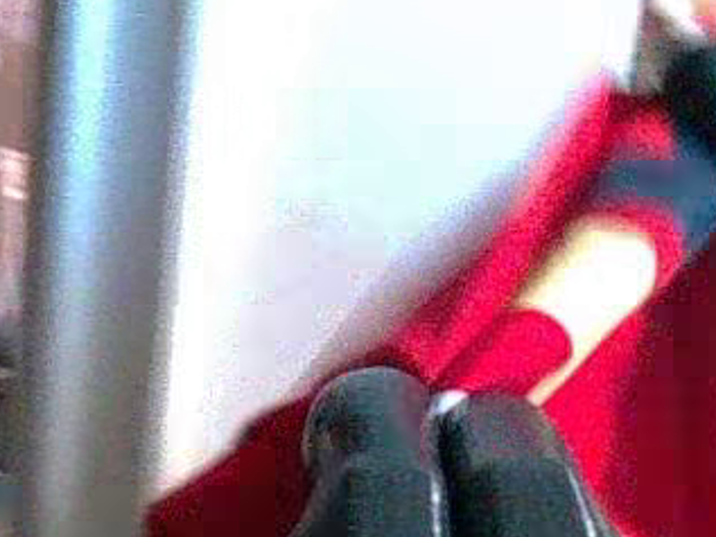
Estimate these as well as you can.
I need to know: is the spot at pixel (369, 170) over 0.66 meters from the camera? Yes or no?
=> no
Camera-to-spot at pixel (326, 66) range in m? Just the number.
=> 0.31
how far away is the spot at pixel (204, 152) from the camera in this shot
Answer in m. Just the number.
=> 0.31
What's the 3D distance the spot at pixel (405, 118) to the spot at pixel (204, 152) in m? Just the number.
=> 0.07
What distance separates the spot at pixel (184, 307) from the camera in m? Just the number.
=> 0.31
